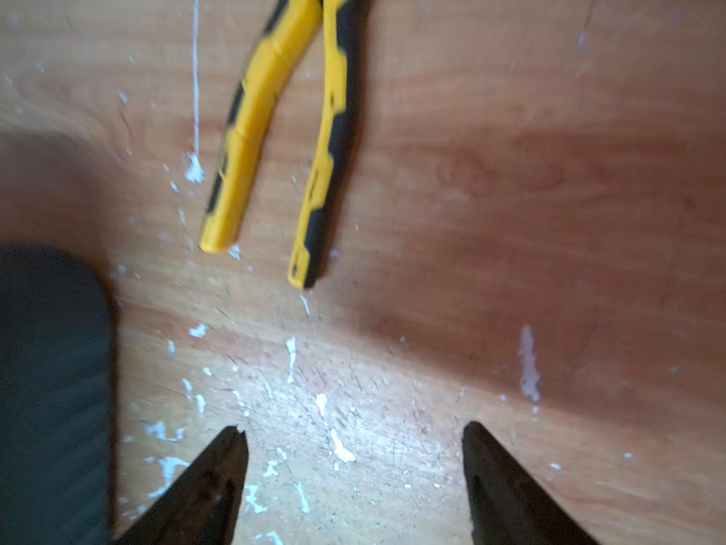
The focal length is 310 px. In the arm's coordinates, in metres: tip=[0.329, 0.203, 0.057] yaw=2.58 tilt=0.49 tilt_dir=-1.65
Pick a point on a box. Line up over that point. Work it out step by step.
Box: pixel (28, 378)
Where the gripper would land: (377, 382)
Offset right in the picture: about -0.137 m
Offset up in the picture: about 0.005 m
Picture right, in the arm's axes = (cos(yaw), sin(yaw)) = (cos(2.58), sin(2.58)) = (-0.846, 0.533)
Picture up, in the arm's axes = (-sin(yaw), cos(yaw)) = (-0.533, -0.846)
Move = offset right * picture right + offset up * picture up = -0.137 * (-0.846, 0.533) + 0.005 * (-0.533, -0.846) = (0.113, -0.077) m
Target = tip + move = (0.329, 0.203) + (0.113, -0.077) = (0.442, 0.126) m
Distance to move = sqrt(0.113^2 + (-0.077)^2) = 0.137 m
Lined up before moving (within 0.02 m)? 0.137 >= 0.02, so no
